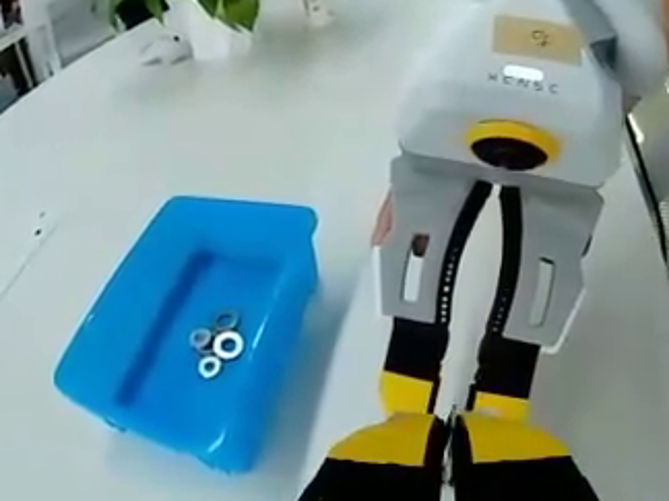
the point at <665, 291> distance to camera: 24.8 cm
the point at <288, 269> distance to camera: 25.5 cm
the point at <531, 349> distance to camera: 14.9 cm
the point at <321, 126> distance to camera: 47.1 cm
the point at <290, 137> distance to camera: 46.3 cm
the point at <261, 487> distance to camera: 20.8 cm
